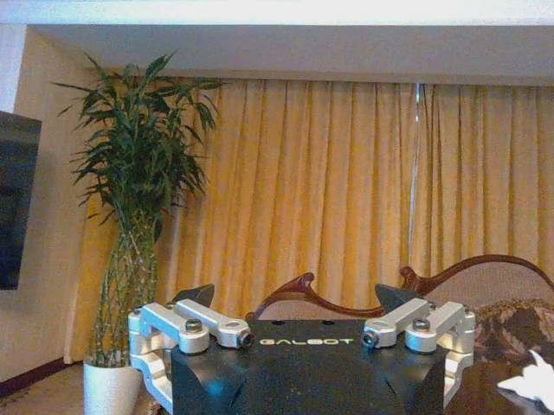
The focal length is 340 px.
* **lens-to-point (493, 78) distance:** 2.38m
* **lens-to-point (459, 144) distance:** 2.53m
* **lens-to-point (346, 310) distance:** 1.92m
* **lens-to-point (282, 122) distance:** 2.65m
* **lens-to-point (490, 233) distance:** 2.43m
